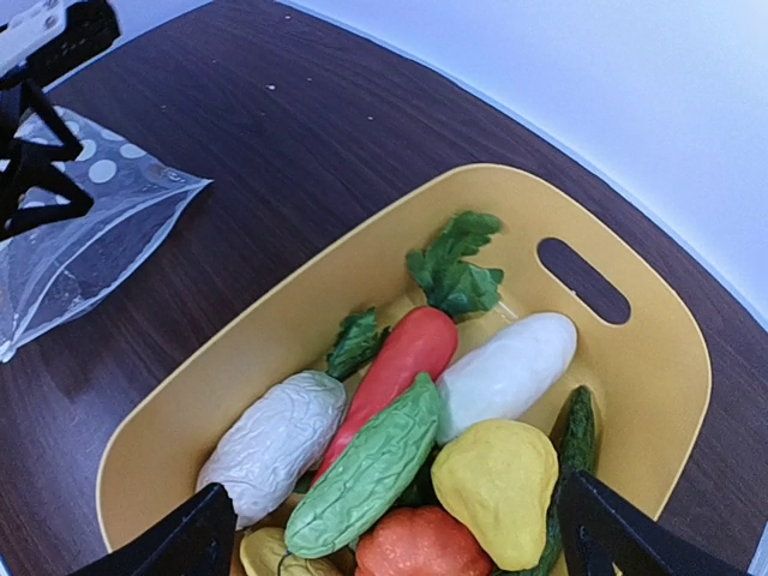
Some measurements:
If the green bumpy gourd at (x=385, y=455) and the dark cucumber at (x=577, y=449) were packed into a tray keeping their left-to-right order from the photo, which end would the green bumpy gourd go in, left or right?
A) left
B) right
A)
Which side edge of the image is the white radish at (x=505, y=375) not close to, right or left?
A) right
B) left
B)
To stack the green bumpy gourd on top of the dark cucumber, which way across the picture must the green bumpy gourd be moved, right or left?
A) right
B) left
A)
If I tell the robot to shift its gripper leftward in the camera frame, will that help it reach the white radish?
A) no
B) yes
A)
